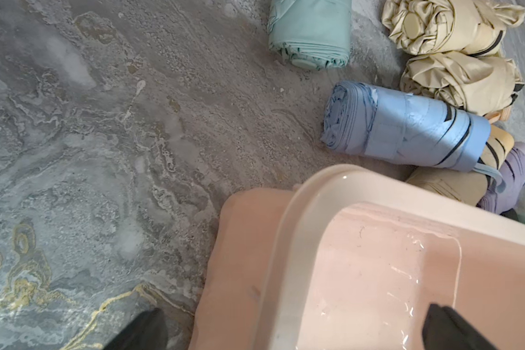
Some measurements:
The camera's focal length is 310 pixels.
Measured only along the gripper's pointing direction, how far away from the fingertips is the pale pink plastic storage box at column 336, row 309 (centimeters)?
13.1
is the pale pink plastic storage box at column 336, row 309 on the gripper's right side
yes
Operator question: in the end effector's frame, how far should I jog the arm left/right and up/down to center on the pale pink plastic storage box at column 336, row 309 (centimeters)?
right: 3.8 and down: 17.1
